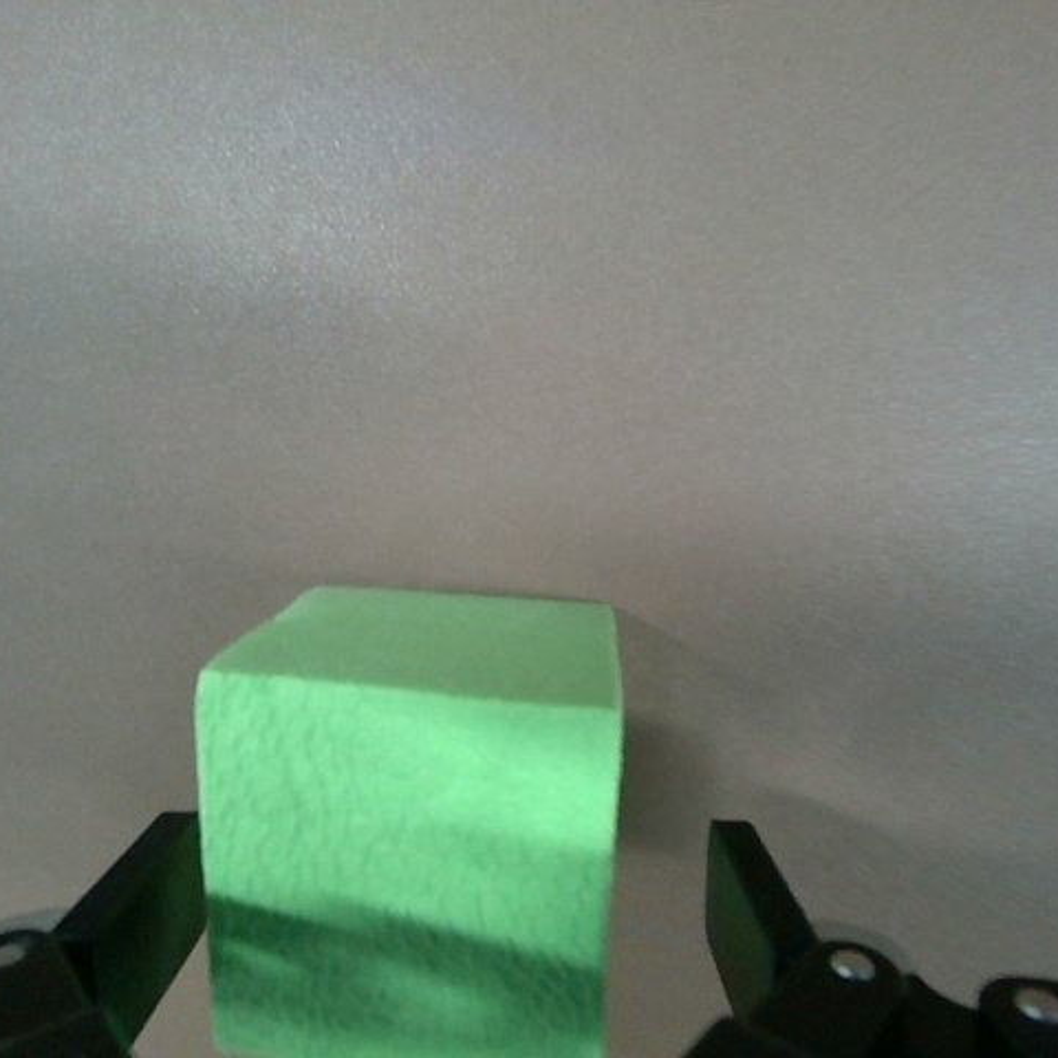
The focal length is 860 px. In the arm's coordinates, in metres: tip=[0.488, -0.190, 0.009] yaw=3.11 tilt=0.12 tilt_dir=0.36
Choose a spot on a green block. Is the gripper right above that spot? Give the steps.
Green block: pixel (413, 818)
Where the gripper would land: (458, 861)
Offset right in the image ≈ 0.002 m
Offset up in the image ≈ 0.031 m
Image right, in the arm's axes = (cos(yaw), sin(yaw)) = (cos(3.11), sin(3.11)) = (-1.000, 0.032)
Image up, in the arm's axes = (-sin(yaw), cos(yaw)) = (-0.032, -1.000)
Move = offset right × image right + offset up × image up = 0.002 × (-1.000, 0.032) + 0.031 × (-0.032, -1.000) = (-0.003, -0.031) m
Target = tip + move = (0.488, -0.190) + (-0.003, -0.031) = (0.485, -0.221) m
Distance to move = √((-0.003)² + (-0.031)²) = 0.031 m
Lined up (within 0.02 m)? 0.031 ≥ 0.02, so no
